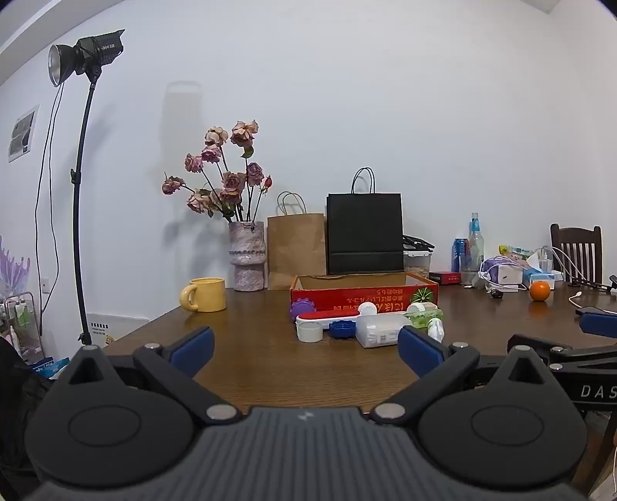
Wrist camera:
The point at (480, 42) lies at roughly 963 mm from the camera.
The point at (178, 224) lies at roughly 1087 mm from the camera.
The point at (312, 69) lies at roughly 1019 mm from the camera.
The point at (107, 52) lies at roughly 688 mm from the camera.
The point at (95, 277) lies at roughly 1119 mm from the camera.
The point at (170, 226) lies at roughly 1088 mm from the camera.
